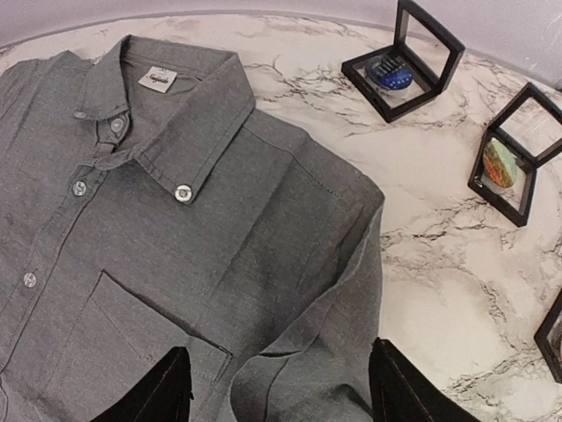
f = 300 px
<question>Would a small rightward shift of the gripper, as seen by the wrist camera, take it away from or toward the chest pocket?
[a] toward [b] away from</question>
<answer>b</answer>
<question>If the gripper must move toward the chest pocket, should it shift left or right in this view?
[a] left [b] right</question>
<answer>a</answer>
<question>Gust hitting the black frame case at pixel (434, 83) on its outward-facing side: would it move left or right in the photo?
[a] left [b] right</question>
<answer>a</answer>
